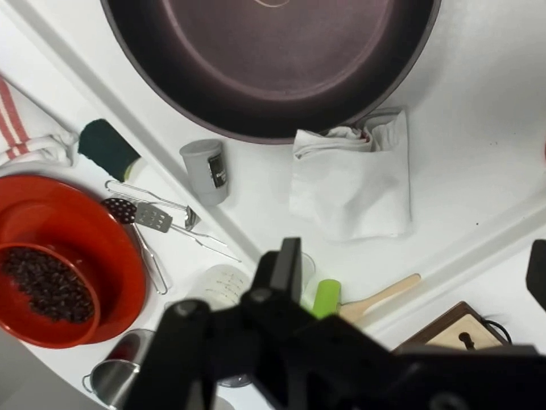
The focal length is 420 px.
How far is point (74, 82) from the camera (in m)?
0.46
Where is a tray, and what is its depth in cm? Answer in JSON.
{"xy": [465, 142], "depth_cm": 45.8}
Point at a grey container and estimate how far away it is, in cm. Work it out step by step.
Position in the image: (206, 171)
Opposite edges: (200, 139), (209, 205)
Apparent size = sqrt((209 - 200)^2 + (205 - 139)^2) = 67 px
Real size: about 7.7 cm
Depth = focal length * real size / apparent size = 420 * 7.7 / 67 = 48.3 cm
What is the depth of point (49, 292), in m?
0.57
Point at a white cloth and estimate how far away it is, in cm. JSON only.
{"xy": [356, 193], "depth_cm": 41.9}
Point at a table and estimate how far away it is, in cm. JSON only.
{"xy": [505, 287], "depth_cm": 51.9}
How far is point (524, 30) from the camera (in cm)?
41.2
